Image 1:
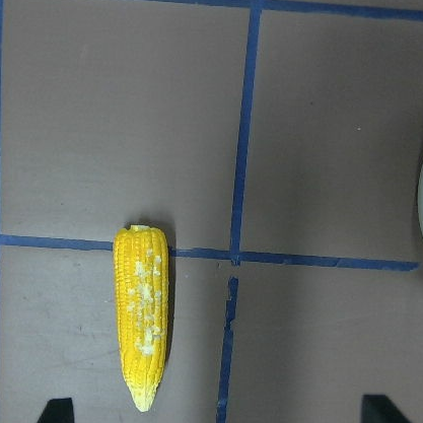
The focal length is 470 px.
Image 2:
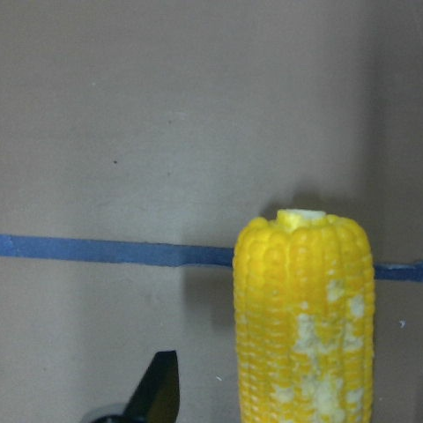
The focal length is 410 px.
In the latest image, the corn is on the right.
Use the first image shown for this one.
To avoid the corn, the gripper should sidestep right.
